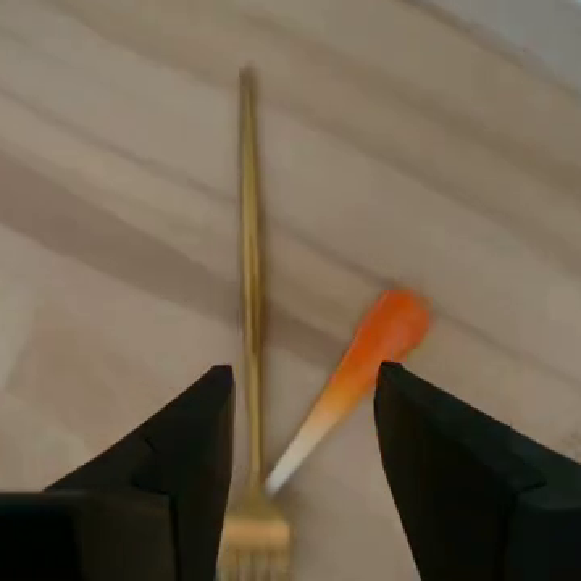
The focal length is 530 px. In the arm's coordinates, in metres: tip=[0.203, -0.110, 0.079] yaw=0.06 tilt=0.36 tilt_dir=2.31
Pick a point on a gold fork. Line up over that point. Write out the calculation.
Gold fork: pixel (250, 307)
Spot straight below the gripper: (344, 322)
Gap right in the image ≈ -0.035 m
Gap up in the image ≈ 0.005 m
Image right, in the arm's axes = (cos(yaw), sin(yaw)) = (cos(0.06), sin(0.06)) = (0.998, 0.060)
Image up, in the arm's axes = (-sin(yaw), cos(yaw)) = (-0.060, 0.998)
Move = gap right * image right + gap up * image up = -0.035 * (0.998, 0.060) + 0.005 * (-0.060, 0.998) = (-0.035, 0.003) m
Target = tip + move = (0.203, -0.110) + (-0.035, 0.003) = (0.168, -0.107) m
Distance to move = sqrt((-0.035)^2 + 0.003^2) = 0.035 m
Lined up before moving (within 0.02 m)? 0.035 >= 0.02, so no
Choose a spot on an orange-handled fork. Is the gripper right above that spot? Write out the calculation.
Orange-handled fork: pixel (349, 380)
Spot straight below the gripper: (344, 322)
Gap right in the image ≈ 0.002 m
Gap up in the image ≈ -0.021 m
Image right, in the arm's axes = (cos(yaw), sin(yaw)) = (cos(0.06), sin(0.06)) = (0.998, 0.060)
Image up, in the arm's axes = (-sin(yaw), cos(yaw)) = (-0.060, 0.998)
Move = gap right * image right + gap up * image up = 0.002 * (0.998, 0.060) + (-0.021) * (-0.060, 0.998) = (0.003, -0.021) m
Target = tip + move = (0.203, -0.110) + (0.003, -0.021) = (0.206, -0.131) m
Distance to move = sqrt(0.003^2 + (-0.021)^2) = 0.021 m
Lined up (within 0.02 m)? 0.021 >= 0.02, so no
